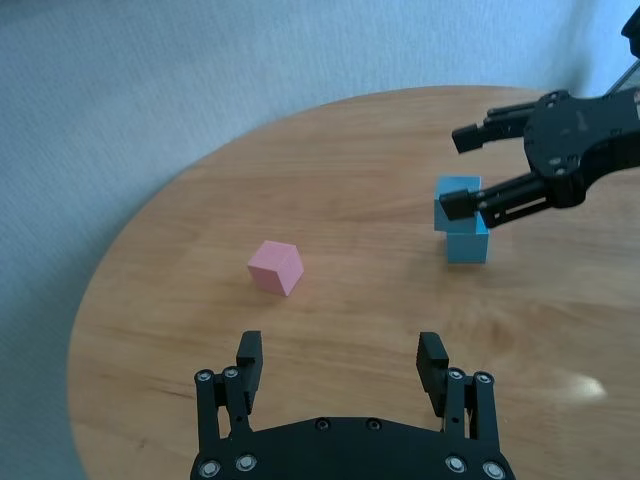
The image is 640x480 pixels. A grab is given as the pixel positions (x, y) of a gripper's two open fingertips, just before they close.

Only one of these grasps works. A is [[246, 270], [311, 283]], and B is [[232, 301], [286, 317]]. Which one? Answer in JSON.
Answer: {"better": "A", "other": "misses"}

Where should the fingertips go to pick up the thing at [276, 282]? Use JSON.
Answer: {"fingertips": [[243, 264], [305, 302]]}

